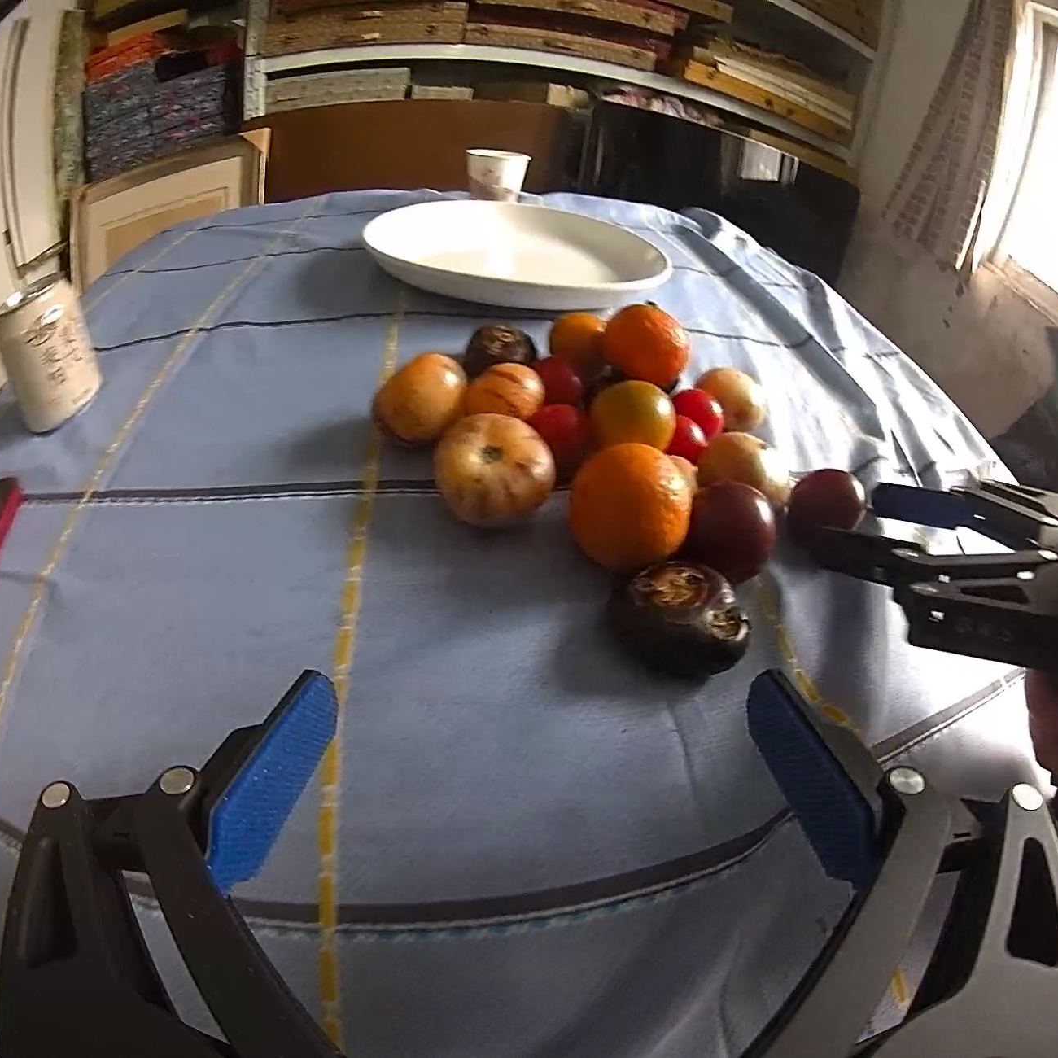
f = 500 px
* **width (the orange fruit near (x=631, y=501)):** 4 centimetres.
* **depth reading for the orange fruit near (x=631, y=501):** 17 centimetres.
